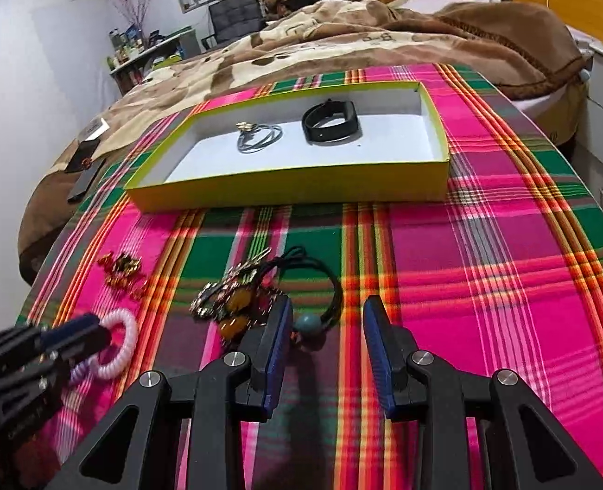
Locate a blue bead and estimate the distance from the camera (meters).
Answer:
(307,323), 0.135 meters

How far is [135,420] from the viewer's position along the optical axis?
0.059m

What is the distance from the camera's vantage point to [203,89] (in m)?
0.718

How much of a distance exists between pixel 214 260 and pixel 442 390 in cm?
16.4

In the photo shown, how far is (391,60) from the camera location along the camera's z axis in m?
0.546

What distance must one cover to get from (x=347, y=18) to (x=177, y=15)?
1961 mm

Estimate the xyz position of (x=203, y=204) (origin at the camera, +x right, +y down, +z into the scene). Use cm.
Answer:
(-8.1, -3.3, 22.5)

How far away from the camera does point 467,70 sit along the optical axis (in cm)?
31.9

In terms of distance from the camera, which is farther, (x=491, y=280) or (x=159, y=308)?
(x=159, y=308)

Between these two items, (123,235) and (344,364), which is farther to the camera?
(123,235)

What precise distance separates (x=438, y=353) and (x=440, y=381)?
0.191ft

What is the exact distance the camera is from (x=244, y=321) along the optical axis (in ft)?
0.437

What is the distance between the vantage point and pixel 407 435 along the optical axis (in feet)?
0.317

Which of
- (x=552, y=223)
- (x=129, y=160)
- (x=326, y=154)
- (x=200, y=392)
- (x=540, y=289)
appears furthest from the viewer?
(x=129, y=160)

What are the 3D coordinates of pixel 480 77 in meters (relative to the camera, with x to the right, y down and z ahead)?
(0.254, -0.240, 0.298)

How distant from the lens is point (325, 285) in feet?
0.517

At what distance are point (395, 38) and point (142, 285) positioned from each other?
96.6 cm

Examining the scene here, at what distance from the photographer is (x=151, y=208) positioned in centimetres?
24.5
